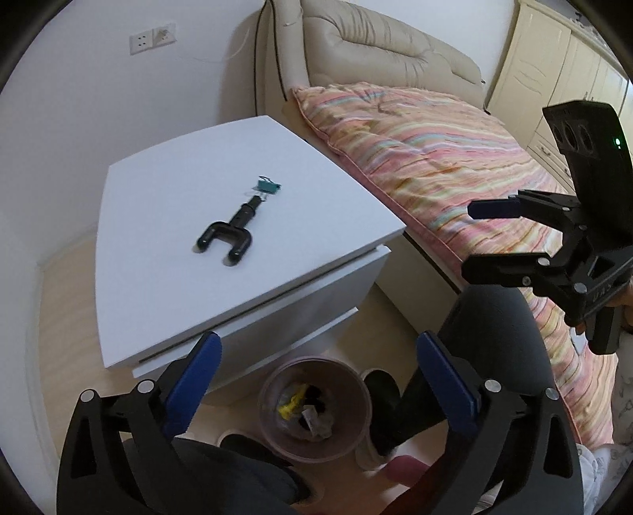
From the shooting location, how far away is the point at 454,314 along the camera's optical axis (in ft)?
0.978

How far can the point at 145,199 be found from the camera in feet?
0.827

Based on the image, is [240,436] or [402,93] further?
[402,93]

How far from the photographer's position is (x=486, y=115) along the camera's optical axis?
98.4 centimetres

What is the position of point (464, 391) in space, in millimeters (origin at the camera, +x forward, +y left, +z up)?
(64, -50, -42)

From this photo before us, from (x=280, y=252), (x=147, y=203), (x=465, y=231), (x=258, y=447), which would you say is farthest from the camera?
(x=258, y=447)

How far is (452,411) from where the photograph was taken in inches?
2.68

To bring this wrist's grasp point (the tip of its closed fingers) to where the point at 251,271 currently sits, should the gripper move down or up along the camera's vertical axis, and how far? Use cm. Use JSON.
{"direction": "up", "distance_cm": 3.2}

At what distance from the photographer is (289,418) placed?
510 mm

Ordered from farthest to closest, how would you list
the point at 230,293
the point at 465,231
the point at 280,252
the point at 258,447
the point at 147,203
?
the point at 258,447
the point at 465,231
the point at 147,203
the point at 280,252
the point at 230,293

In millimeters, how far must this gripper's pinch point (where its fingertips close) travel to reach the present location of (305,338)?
285

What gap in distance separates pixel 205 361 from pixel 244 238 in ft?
0.476

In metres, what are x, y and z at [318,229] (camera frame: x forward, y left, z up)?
(0.251, 0.001, 0.041)

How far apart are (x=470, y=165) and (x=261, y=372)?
75.6cm

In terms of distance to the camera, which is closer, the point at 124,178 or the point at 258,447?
the point at 124,178

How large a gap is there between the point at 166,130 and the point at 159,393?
1035 mm

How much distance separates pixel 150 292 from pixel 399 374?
65.6cm

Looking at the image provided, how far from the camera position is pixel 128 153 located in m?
0.667

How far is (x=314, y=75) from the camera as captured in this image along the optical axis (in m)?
0.629

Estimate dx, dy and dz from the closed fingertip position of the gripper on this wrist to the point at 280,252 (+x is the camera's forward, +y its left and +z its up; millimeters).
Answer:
(97, 37, 50)

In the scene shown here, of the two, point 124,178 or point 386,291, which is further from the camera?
point 386,291

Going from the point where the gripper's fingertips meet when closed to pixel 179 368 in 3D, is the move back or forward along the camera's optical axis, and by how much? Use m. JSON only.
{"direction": "back", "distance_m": 0.054}

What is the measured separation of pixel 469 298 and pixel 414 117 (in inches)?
22.26

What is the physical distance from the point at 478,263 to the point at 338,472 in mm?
618

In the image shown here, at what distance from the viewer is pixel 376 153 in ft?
1.702

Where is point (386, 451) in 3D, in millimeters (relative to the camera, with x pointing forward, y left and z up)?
(424, -153, -415)

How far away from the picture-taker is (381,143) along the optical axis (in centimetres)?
52.0
